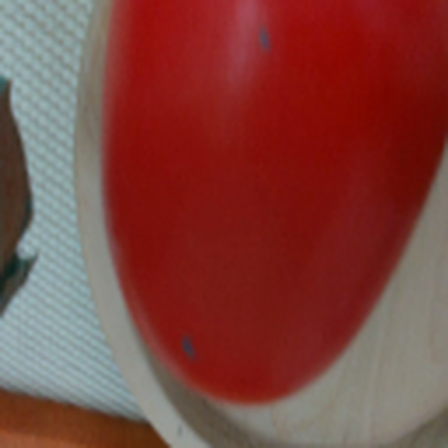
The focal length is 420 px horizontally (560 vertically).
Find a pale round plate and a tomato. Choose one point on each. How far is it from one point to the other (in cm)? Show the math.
Pale round plate: pixel (393, 379), depth ≈ 11.3 cm
Tomato: pixel (271, 166), depth ≈ 4.7 cm
Offset across the image ≈ 5.3 cm
Depth offset = 11.3 - 4.7 = 6.6 cm
Distance = √(offset across the image² + depth offset²) = √(5.3² + 6.6²) = 8.5 cm
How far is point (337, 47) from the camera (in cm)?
4.5
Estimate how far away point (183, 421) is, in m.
0.104
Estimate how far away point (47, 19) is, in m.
0.093
